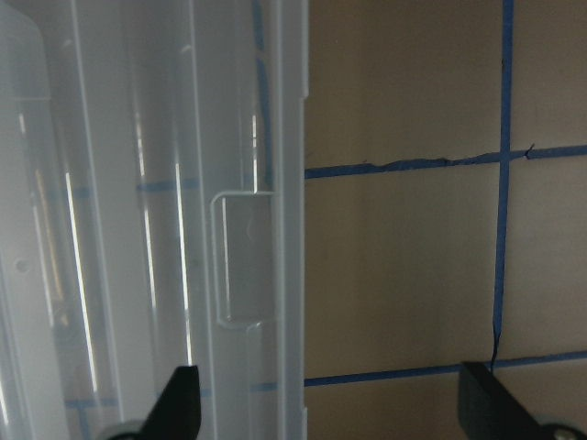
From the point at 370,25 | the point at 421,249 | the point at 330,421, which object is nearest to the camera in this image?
the point at 370,25

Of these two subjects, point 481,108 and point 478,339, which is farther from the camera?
point 478,339

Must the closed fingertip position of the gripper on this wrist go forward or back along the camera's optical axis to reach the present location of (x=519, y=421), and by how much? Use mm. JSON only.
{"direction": "back", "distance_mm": 49}

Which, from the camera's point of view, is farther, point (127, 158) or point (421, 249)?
point (421, 249)

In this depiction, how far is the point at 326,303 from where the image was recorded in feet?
1.535

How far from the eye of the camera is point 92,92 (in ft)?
1.330

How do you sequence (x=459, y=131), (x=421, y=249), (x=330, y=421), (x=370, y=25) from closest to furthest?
(x=370, y=25) < (x=459, y=131) < (x=421, y=249) < (x=330, y=421)

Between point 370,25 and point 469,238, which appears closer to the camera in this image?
point 370,25

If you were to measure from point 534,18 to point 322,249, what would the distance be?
307 millimetres

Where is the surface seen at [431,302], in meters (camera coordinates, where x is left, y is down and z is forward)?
(-0.148, 0.096, 0.474)

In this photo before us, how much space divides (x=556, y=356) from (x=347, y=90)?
394mm

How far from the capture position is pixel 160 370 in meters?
0.478

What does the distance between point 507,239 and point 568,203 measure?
0.074 m

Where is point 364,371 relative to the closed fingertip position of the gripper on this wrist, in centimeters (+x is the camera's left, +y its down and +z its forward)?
(-6.5, 11.9, 33.1)

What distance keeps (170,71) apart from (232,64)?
0.060 meters

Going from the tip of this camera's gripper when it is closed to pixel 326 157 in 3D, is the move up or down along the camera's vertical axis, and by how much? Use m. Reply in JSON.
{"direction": "up", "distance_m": 0.121}

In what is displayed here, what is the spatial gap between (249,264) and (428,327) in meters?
0.216

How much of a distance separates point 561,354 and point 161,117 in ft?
1.707

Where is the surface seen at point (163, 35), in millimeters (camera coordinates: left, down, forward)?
(126, -170, 395)

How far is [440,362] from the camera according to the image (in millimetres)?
492

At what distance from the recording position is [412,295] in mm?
470

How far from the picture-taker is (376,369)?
1.609 ft

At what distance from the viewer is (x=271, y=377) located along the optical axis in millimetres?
486

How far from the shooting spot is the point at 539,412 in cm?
51.5

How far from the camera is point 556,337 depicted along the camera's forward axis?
49.1 centimetres

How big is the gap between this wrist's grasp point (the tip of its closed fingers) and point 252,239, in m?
0.296

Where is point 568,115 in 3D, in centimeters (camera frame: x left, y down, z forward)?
(-27.5, -10.3, 43.0)
